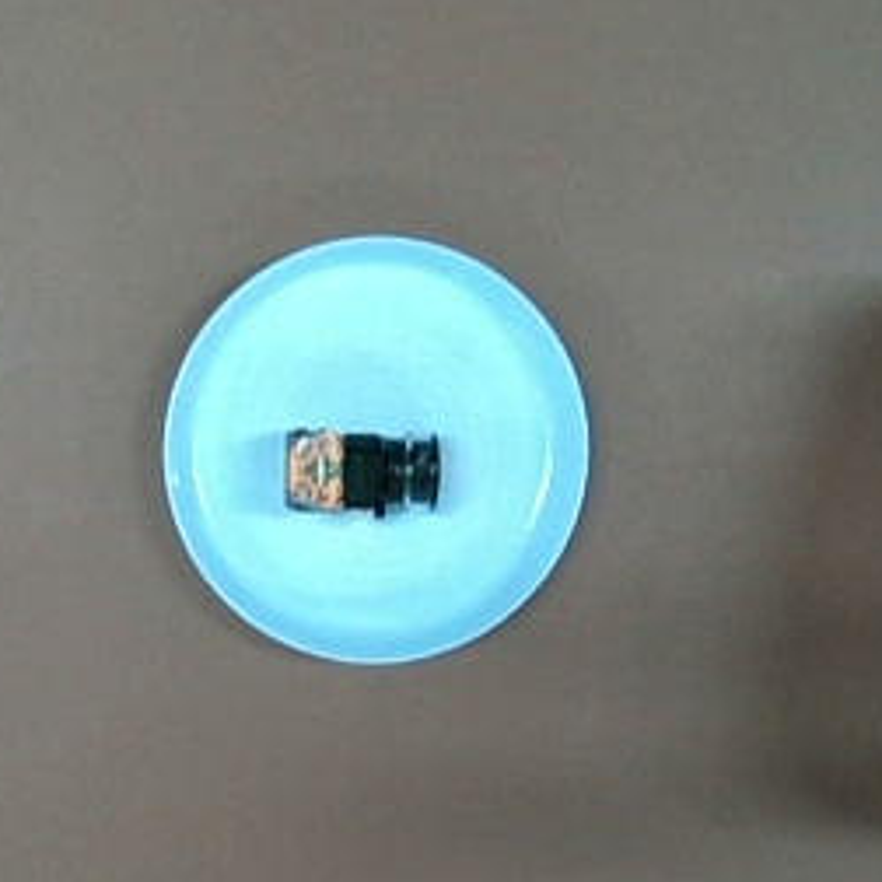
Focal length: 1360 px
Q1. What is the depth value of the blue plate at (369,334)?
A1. 60.2 centimetres

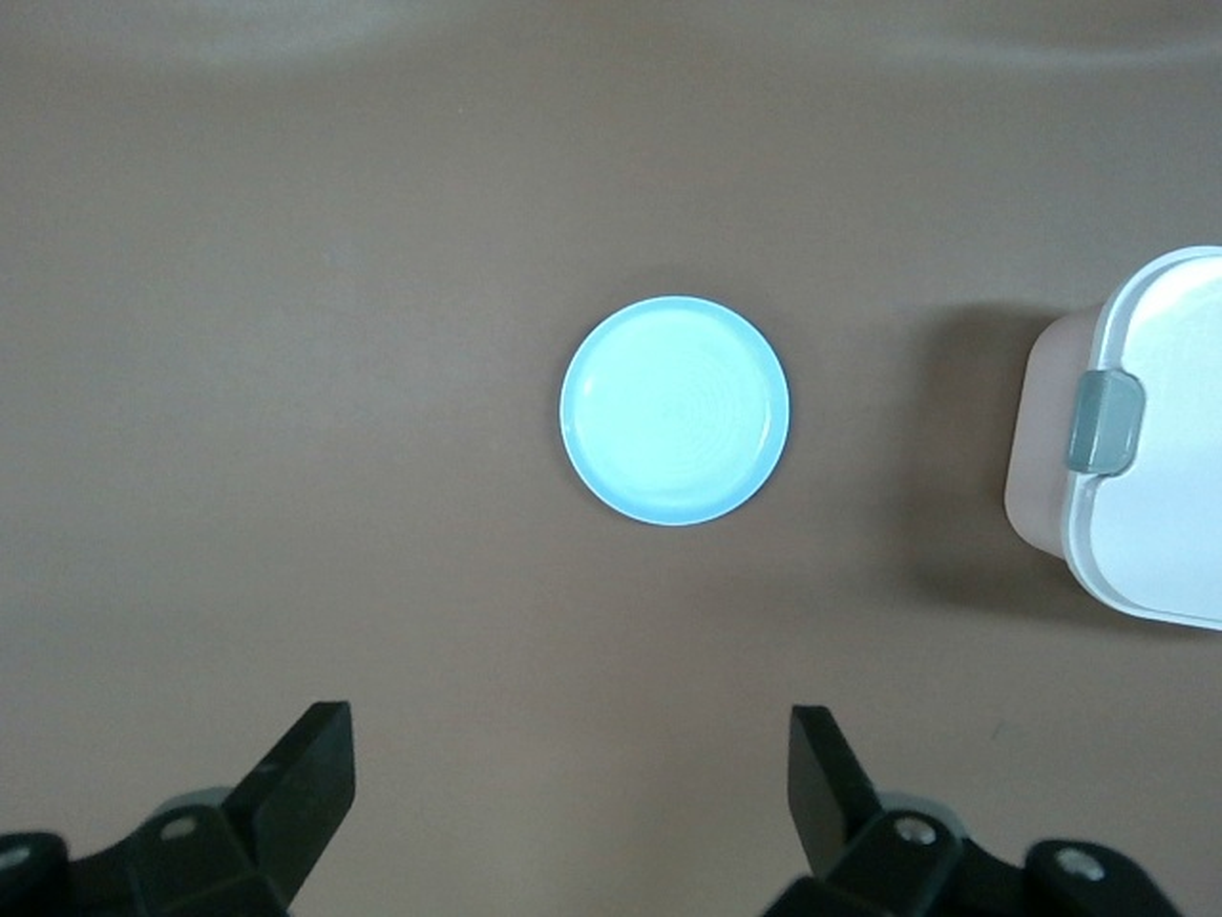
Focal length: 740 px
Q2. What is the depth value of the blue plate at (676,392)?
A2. 61.5 centimetres

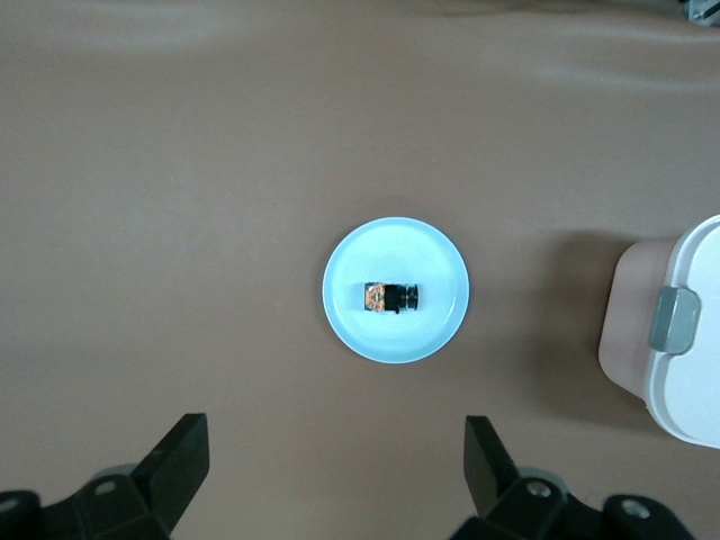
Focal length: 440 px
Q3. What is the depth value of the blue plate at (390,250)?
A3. 56.4 centimetres

